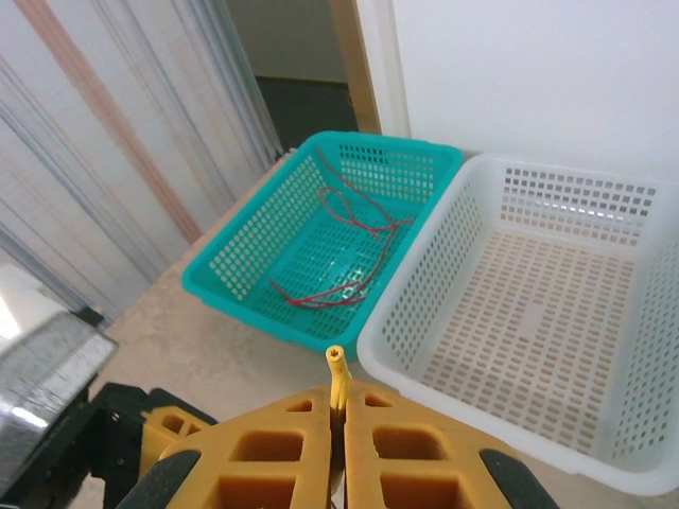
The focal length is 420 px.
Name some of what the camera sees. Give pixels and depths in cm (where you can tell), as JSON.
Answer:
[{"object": "teal basket", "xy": [244, 265], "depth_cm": 60.9}, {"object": "white basket", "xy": [553, 318], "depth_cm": 48.2}, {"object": "red wire", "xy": [351, 220]}, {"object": "yellow cable", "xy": [335, 365]}]

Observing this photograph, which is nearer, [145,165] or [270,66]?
[145,165]

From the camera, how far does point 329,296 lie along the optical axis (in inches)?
23.13

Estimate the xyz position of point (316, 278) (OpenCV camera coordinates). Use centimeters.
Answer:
(-3.0, 3.9, 61.7)

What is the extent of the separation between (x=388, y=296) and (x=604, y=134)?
40.4 cm

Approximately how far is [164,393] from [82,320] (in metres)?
0.083

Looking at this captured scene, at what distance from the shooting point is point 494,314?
50.5 centimetres

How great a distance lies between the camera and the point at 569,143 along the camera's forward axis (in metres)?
0.614

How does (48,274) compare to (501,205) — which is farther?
(48,274)

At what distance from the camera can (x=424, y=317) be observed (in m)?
0.492

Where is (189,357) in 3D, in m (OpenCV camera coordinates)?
(-0.207, 0.148, 0.583)

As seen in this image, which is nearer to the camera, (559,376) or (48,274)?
(559,376)

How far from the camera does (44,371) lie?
0.119 meters

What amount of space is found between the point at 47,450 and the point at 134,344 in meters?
0.506

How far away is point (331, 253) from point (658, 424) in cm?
43.3

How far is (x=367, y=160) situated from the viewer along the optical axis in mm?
676

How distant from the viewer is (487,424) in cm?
33.2

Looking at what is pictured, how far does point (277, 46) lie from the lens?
2773mm
